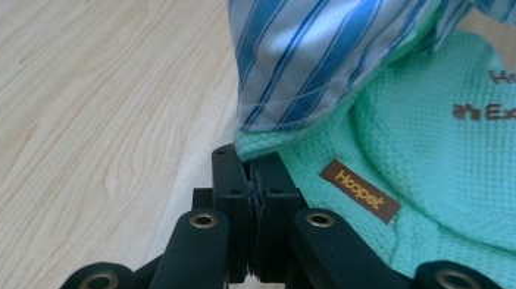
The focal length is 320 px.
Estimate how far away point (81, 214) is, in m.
0.16
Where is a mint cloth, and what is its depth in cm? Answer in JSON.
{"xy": [428, 132], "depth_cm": 12.1}
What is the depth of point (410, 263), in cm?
10.0
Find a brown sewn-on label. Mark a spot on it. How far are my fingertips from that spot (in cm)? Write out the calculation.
Where the fingertips would meet: pixel (247, 181), depth ≈ 11.2 cm
Brown sewn-on label: pixel (365, 194), depth ≈ 11.3 cm
Ahead = object depth - fingertip depth = 11.3 - 11.2 = 0.1 cm
Right of the fingertips ≈ 4.2 cm
Down from the fingertips ≈ 0.4 cm
Total distance = √(ahead² + right² + down²) = √(0.1² + 4.2² + 0.4²) = 4.2 cm
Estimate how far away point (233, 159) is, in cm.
10.0
